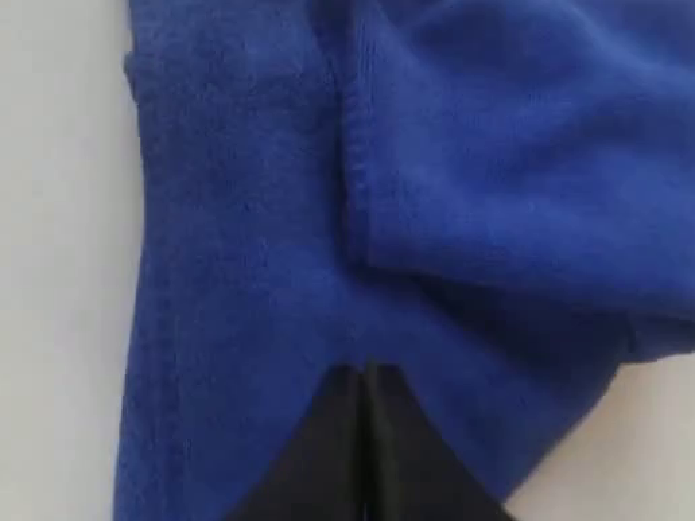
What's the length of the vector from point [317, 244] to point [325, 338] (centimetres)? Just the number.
2.3

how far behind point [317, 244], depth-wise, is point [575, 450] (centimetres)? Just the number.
7.1

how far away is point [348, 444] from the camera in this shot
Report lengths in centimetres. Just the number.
8.9

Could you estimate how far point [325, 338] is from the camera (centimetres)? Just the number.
16.0

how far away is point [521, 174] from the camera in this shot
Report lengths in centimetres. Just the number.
17.7

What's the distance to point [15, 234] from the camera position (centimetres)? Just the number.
17.2

